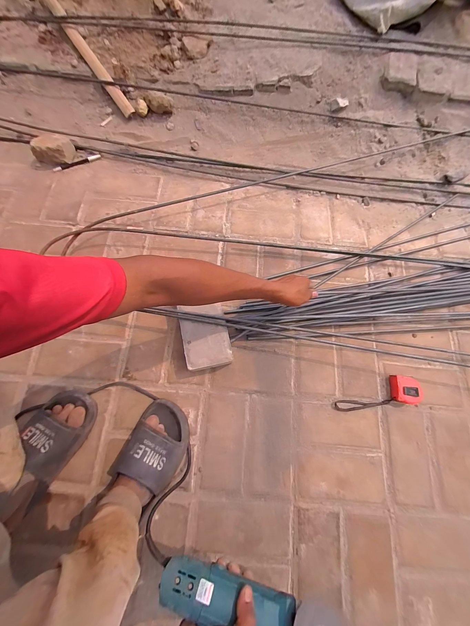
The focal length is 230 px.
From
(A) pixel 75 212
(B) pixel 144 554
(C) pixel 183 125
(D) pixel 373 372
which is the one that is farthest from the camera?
(C) pixel 183 125

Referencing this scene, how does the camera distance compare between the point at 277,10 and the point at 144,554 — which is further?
the point at 277,10

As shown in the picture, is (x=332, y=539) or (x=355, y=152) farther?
(x=355, y=152)

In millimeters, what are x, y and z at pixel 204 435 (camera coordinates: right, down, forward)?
(-68, 276, 527)

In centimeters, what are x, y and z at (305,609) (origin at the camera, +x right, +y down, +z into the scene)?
(9.6, 40.4, 31.8)

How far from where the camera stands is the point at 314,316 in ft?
1.946

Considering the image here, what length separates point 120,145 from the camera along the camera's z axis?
743 mm

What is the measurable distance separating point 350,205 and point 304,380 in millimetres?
558

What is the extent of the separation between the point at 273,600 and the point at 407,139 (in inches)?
47.42

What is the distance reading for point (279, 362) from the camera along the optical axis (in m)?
0.575

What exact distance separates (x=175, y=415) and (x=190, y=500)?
0.572 ft

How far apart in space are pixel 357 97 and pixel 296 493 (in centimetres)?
118.2

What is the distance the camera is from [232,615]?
0.312 m

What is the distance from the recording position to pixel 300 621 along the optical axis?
12.13 inches

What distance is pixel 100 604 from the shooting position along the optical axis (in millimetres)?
203

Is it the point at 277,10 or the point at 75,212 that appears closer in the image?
the point at 75,212

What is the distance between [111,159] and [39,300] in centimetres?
76.2

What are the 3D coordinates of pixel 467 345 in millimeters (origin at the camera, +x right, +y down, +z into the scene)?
(611, 86, 612)

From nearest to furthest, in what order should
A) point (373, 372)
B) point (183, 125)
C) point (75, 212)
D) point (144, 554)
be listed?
point (144, 554), point (373, 372), point (75, 212), point (183, 125)

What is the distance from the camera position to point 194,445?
0.516m

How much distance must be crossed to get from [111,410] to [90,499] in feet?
0.562

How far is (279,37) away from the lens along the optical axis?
766 mm

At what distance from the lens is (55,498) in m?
0.484
